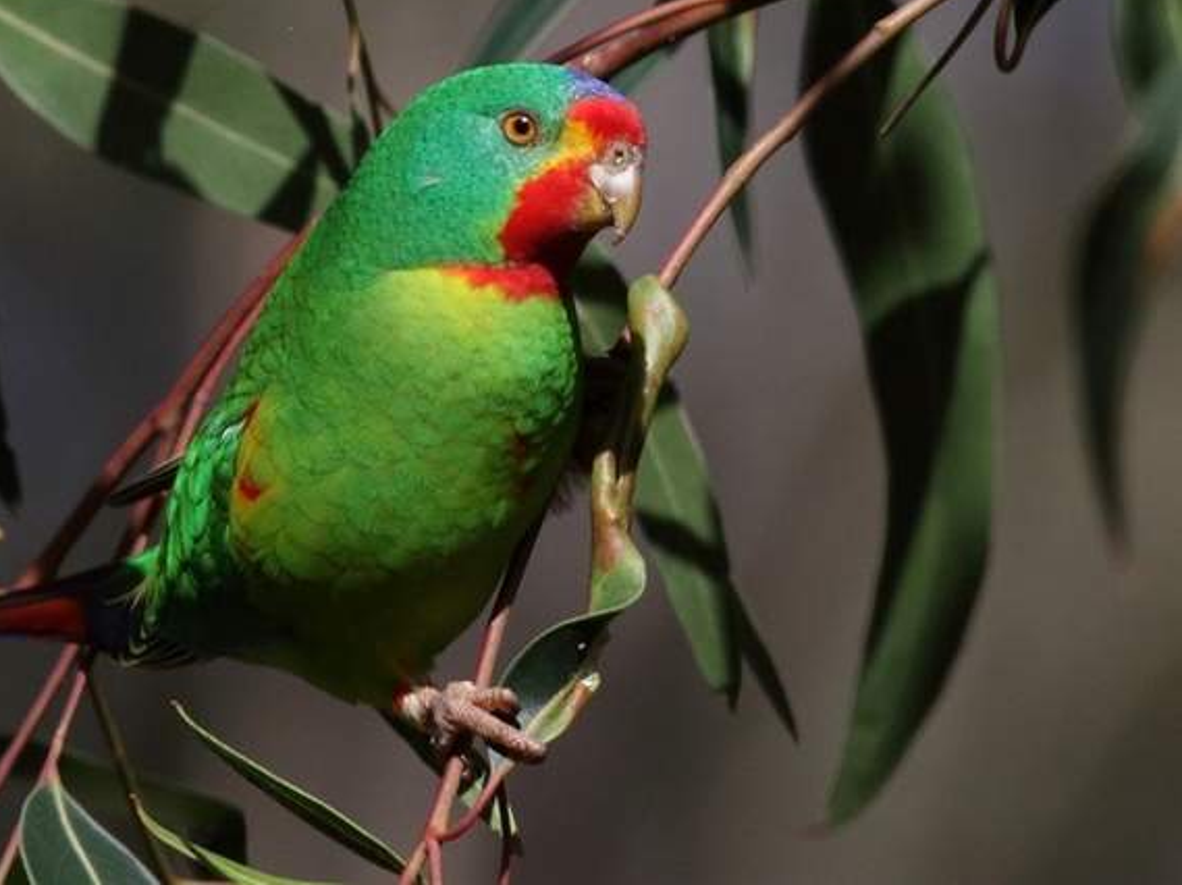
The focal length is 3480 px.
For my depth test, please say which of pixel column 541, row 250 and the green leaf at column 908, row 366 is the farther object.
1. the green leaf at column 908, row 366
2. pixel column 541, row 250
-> 1
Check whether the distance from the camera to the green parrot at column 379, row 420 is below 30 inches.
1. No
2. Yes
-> 2
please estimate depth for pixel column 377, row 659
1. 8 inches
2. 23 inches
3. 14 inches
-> 2
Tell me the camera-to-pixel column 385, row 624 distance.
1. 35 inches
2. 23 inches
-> 2
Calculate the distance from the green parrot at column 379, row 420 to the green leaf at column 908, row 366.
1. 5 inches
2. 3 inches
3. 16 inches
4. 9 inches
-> 1
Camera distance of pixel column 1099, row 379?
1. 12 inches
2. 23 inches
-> 2
